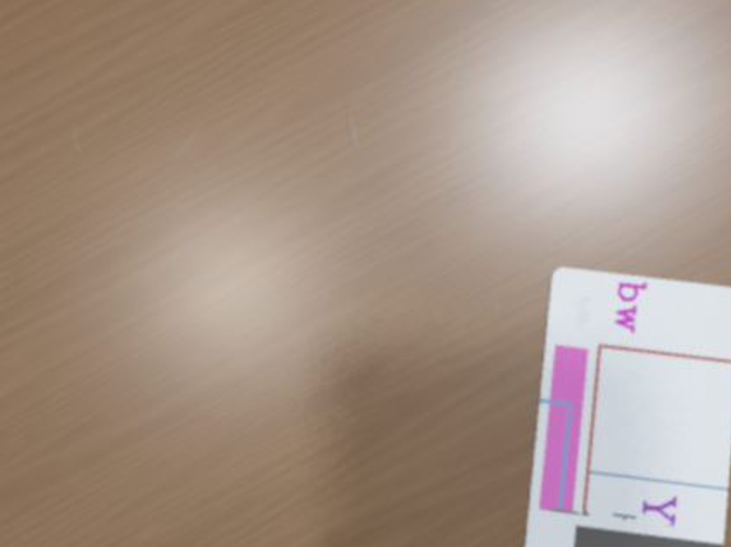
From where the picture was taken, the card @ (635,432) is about 27.1 centimeters away.
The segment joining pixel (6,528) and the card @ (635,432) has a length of 18.0 centimeters.
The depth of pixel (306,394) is 26.7 centimeters.
